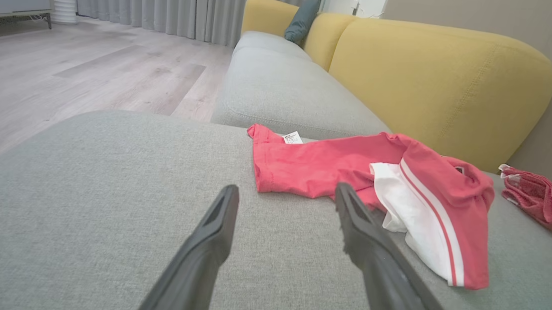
### What distance separates the spot at pixel 186,290 from the camera?
[A] 5.9cm [B] 10.4cm [C] 3.3cm
A

### depth of the spot at pixel 511,215
[A] 21.3cm [B] 38.2cm
B

### In this picture, how far from the camera is the spot at pixel 452,6?
[A] 109.8cm [B] 187.7cm [C] 320.9cm [D] 548.7cm
A

### Find the depth of the spot at pixel 163,104.
[A] 274.9cm [B] 140.3cm
B

### Which is the more distant of the spot at pixel 445,177 and the spot at pixel 549,100?
[A] the spot at pixel 445,177 [B] the spot at pixel 549,100
B

### Camera distance of the spot at pixel 51,74?
[A] 66.6cm [B] 144.3cm [C] 312.4cm
B

